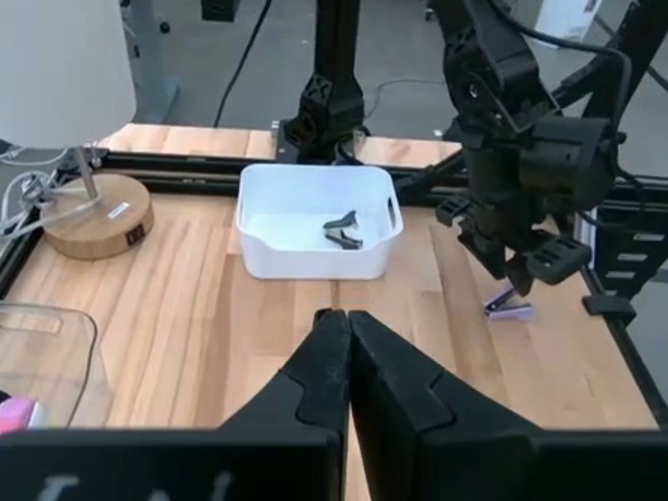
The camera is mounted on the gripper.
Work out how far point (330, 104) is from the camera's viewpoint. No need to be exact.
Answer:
0.62 m from the camera.
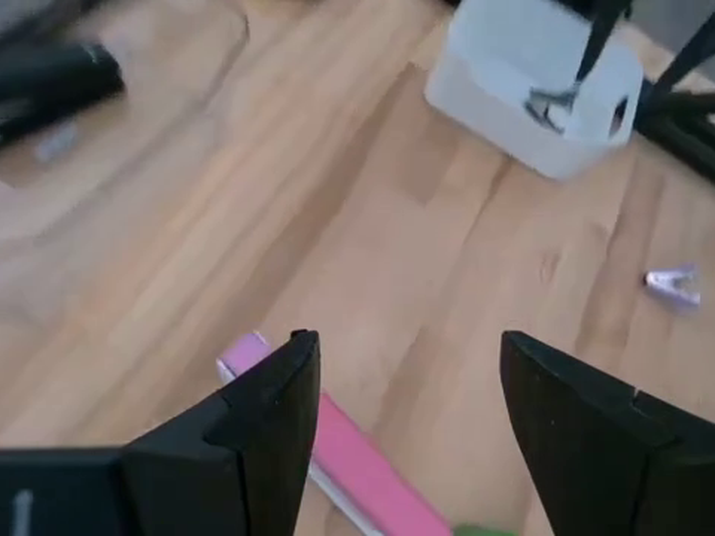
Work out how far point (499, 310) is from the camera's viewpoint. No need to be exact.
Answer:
0.43 m from the camera.
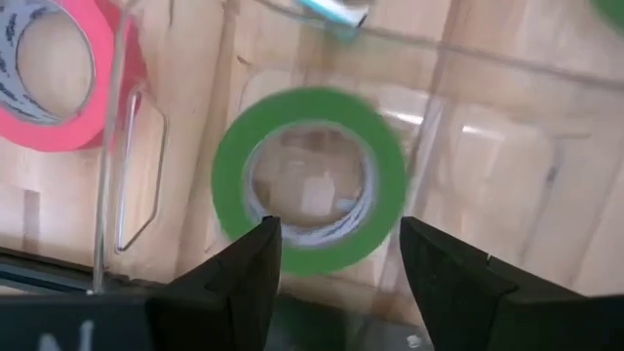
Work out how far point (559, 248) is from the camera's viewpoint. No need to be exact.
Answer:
0.23 m from the camera.
